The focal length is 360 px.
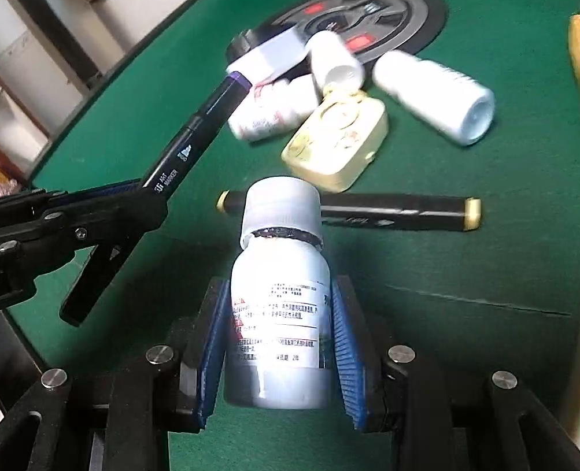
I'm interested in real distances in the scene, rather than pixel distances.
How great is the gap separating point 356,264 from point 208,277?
0.270 ft

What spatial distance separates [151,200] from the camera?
0.138 meters

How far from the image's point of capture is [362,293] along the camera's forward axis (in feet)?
0.517

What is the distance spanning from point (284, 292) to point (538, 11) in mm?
321

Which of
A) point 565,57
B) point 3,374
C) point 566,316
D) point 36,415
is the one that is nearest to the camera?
point 36,415

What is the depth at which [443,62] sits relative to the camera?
0.719 ft

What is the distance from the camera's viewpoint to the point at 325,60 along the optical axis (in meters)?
0.216

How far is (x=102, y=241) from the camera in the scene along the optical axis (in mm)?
123

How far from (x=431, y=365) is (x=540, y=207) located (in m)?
0.116

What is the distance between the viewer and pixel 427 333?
13.6 cm

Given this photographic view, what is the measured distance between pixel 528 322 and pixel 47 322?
30.7 cm

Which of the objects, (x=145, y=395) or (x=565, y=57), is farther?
(x=565, y=57)

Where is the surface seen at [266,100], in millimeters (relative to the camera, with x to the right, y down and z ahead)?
(-15, -85, 214)

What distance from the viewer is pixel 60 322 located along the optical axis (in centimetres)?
22.2

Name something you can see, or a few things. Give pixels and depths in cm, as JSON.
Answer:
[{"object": "white pill bottle", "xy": [279, 309], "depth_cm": 9.9}]

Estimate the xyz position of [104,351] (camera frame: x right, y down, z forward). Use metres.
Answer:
(-0.113, 0.075, 0.193)

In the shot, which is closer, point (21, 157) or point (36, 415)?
point (36, 415)

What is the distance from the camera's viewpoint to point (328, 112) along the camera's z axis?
20.4 cm
